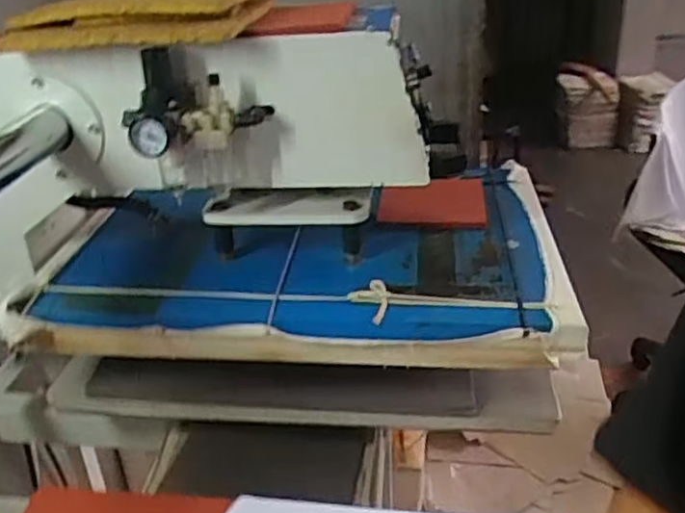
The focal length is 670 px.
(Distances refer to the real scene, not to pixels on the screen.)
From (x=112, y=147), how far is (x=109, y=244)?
0.18 m

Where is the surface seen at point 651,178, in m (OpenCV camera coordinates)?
(0.787, -0.200, 1.790)

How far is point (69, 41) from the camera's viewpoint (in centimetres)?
65.0

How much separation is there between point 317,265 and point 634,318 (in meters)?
1.73

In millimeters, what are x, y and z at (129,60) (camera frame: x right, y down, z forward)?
(-214, -197, 659)

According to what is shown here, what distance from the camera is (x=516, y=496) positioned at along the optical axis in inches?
66.93

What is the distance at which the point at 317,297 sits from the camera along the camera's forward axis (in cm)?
70.1

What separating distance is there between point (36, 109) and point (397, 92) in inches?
15.36

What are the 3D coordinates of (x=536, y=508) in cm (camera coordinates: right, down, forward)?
(46.5, 61.2, 167.0)

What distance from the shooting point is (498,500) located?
5.541ft

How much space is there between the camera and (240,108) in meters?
0.69

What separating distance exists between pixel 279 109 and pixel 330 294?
200 millimetres

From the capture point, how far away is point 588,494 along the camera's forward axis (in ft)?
5.51

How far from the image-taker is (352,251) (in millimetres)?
777

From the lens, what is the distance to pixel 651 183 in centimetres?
179.6

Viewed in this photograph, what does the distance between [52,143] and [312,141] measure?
28.9 cm

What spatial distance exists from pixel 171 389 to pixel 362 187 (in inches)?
12.73

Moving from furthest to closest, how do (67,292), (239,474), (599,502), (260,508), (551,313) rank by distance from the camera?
(599,502), (239,474), (67,292), (551,313), (260,508)

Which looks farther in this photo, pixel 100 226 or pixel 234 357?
pixel 100 226

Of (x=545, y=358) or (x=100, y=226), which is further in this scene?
(x=100, y=226)

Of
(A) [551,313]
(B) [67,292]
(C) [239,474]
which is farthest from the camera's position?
(C) [239,474]

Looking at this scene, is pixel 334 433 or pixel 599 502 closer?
pixel 334 433

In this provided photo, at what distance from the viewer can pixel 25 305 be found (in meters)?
0.71
